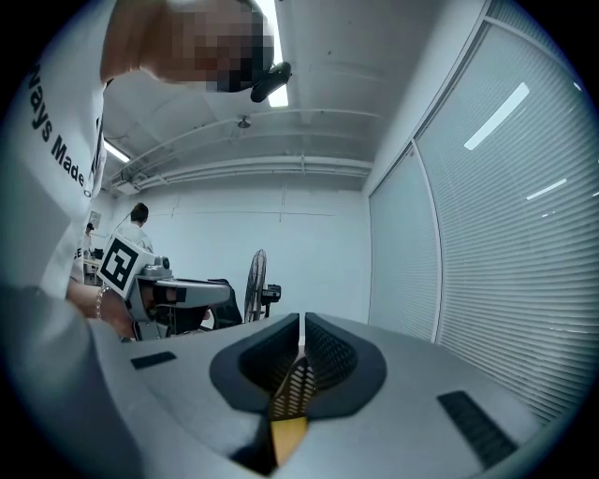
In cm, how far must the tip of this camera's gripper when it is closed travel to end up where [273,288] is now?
126.0

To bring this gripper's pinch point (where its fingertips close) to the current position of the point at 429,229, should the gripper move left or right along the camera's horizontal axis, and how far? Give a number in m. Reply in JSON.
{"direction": "right", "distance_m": 0.964}

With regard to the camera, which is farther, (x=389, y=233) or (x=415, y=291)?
(x=389, y=233)

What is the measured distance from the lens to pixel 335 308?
6.275 feet

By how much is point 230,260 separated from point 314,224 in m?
1.532

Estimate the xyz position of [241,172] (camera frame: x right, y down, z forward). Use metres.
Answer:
(-1.018, -1.146, 2.194)

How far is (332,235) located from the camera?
221.5 cm

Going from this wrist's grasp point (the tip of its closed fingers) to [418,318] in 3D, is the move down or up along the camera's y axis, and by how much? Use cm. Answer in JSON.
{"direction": "down", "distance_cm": 55.7}

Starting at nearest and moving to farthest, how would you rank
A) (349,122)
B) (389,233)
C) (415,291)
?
(415,291), (389,233), (349,122)

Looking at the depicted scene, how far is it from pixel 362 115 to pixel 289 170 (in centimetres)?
163.4

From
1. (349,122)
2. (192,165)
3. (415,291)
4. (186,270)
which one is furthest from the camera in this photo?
(192,165)

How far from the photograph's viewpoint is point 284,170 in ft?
6.999

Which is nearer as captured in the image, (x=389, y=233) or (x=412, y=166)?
(x=412, y=166)

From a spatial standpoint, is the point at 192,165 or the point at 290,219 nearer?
the point at 290,219

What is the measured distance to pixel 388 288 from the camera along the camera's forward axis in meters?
1.333

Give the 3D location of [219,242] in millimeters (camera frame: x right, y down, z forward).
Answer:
(-1445, 64, 2328)

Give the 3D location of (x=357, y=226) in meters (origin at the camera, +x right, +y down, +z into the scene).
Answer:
(0.929, -0.203, 2.217)

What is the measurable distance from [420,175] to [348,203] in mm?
1463

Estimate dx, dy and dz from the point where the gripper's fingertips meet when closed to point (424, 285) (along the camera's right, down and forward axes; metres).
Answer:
(0.935, 0.296, 0.721)

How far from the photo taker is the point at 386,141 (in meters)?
1.408

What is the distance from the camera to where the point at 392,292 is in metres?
1.256

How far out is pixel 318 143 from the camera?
2.436 metres

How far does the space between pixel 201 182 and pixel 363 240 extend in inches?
140.32

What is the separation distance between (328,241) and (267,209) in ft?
3.951

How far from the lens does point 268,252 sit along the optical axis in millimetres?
2226

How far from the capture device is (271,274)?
2132 mm

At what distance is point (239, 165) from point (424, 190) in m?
2.453
